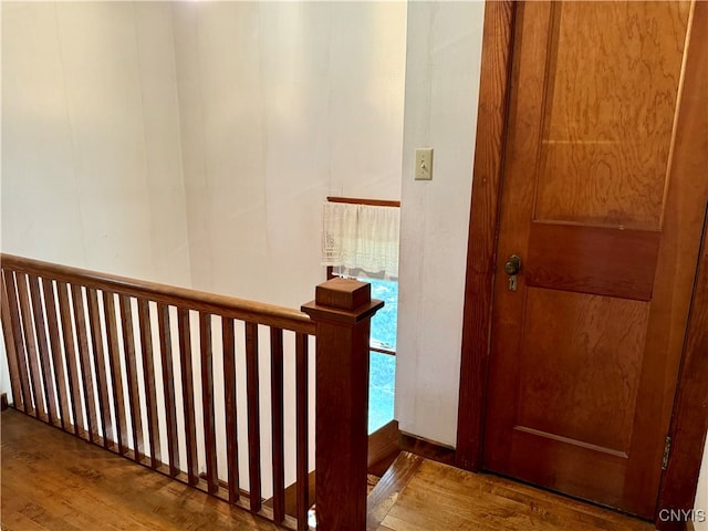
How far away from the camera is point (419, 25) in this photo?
175 centimetres

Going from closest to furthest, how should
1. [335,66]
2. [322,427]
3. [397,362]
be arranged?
[322,427] → [397,362] → [335,66]

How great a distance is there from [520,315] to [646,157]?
0.66 m

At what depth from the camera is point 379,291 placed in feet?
9.99

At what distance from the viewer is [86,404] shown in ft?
7.09

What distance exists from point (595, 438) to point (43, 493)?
82.9 inches

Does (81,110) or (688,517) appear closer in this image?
(688,517)

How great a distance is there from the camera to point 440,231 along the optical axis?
6.06 ft

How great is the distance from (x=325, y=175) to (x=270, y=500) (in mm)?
1834

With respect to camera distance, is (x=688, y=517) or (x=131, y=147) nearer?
(x=688, y=517)

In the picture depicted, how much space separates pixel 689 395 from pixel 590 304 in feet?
1.31

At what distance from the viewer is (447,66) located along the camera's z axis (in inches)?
67.9

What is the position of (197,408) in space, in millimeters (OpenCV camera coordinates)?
(-1178, 1078, 3609)

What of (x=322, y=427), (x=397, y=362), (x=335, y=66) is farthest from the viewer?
(x=335, y=66)

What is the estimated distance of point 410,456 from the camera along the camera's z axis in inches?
78.6

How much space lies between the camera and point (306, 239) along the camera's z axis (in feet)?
10.3

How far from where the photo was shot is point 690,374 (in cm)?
152

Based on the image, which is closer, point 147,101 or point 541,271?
point 541,271

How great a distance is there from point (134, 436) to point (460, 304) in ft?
4.76

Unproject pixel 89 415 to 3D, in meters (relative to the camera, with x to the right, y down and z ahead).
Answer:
(-1.20, 0.68, 2.18)

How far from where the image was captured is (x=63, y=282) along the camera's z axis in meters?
1.97

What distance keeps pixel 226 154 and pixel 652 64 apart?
8.53 ft

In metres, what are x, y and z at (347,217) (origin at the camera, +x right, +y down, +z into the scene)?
(-0.04, -0.29, 2.94)
